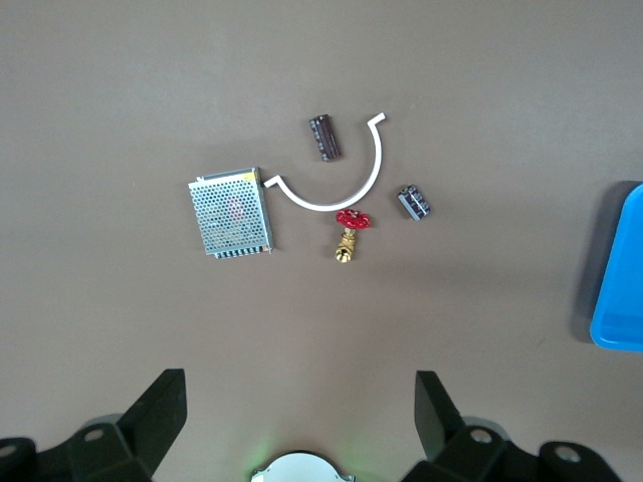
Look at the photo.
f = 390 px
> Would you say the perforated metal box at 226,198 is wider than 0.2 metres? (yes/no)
no
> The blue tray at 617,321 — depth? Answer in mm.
approximately 625 millimetres
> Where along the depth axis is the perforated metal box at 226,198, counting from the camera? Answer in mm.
approximately 565 millimetres
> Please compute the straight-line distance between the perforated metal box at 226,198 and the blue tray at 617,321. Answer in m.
approximately 0.649 metres
